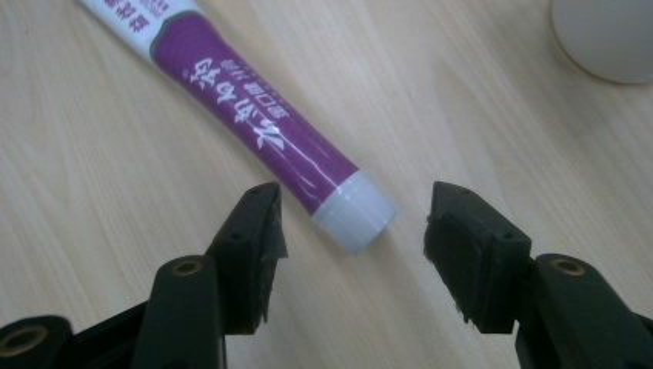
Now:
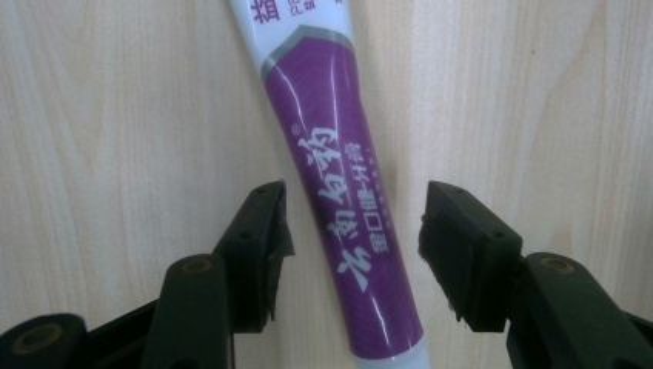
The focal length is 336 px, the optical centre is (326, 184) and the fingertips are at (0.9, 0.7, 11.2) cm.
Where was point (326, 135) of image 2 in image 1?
[205, 63]
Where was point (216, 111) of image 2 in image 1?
[144, 118]
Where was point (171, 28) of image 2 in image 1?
[93, 80]
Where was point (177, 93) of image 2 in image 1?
[113, 120]
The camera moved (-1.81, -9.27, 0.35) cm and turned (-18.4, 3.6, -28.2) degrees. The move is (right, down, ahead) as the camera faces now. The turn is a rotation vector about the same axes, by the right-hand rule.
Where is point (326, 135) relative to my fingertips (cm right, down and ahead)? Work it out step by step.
Same point in image 1: (205, 63)
Lens distortion: small
Corrected for the turn = (205, 63) rotated by (18.4, -3.6, 28.2) degrees = (272, -146)
Parallax in y = -146 - 135 = -281 px
Pixels from centre = -146 - 184 = -330 px
Depth = (focal length * move down - pixels from centre * move ahead) / parallax = (336 * (-9.27) - (-330) * 0.35) / (-281) = (-3114.72 - (-115.5)) / (-281) = -2999.22 / (-281) = 10.7 cm
Right of the camera = (x - centre x) * depth / focal length = (326 - 326) * 10.7 / 336 = 0.0 cm
Down from the camera = (y - centre y) * depth / focal length = (135 - 184) * 10.7 / 336 = -1.6 cm
From the fingertips = (right, down, depth) - fingertips = (0.0, -1.6, 10.7) - (0.9, 0.7, 11.2) = (-0.9, -2.3, -0.5) cm
Between the fingers? no
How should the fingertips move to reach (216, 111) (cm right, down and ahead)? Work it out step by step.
Same point in image 1: (144, 118)
Lens distortion: small
Corrected for the turn = (144, 118) rotated by (18.4, -3.6, 28.2) degrees = (175, -115)
Parallax in y = -115 - 111 = -226 px
Pixels from centre = -115 - 184 = -299 px
Depth = (focal length * move down - pixels from centre * move ahead) / parallax = (336 * (-9.27) - (-299) * 0.35) / (-226) = (-3114.72 - (-104.65)) / (-226) = -3010.07 / (-226) = 13.3 cm
Right of the camera = (x - centre x) * depth / focal length = (216 - 326) * 13.3 / 336 = -4.4 cm
Down from the camera = (y - centre y) * depth / focal length = (111 - 184) * 13.3 / 336 = -2.9 cm
From the fingertips = (right, down, depth) - fingertips = (-4.4, -2.9, 13.3) - (0.9, 0.7, 11.2) = (-5.3, -3.6, 2.1) cm
Between the fingers? no
